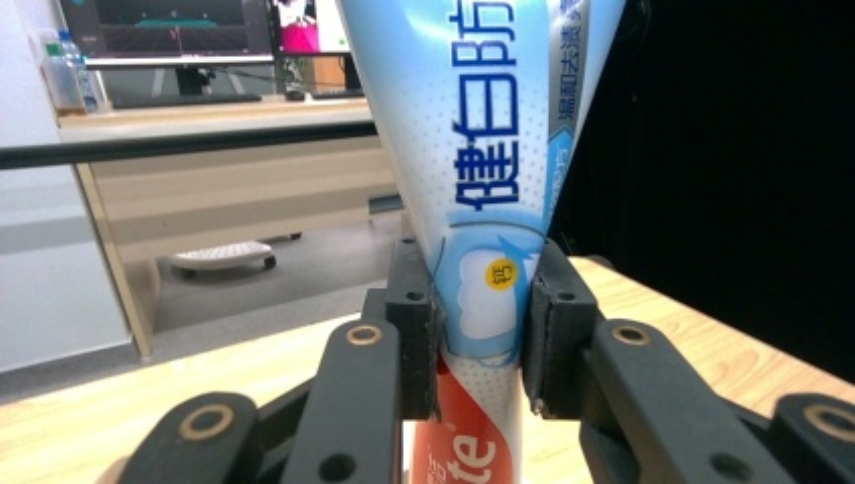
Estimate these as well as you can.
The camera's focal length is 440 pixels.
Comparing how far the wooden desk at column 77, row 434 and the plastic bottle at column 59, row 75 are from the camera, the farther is the plastic bottle.
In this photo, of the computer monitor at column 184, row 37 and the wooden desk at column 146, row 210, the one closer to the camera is the wooden desk.
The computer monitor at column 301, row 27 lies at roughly 1582 mm from the camera.
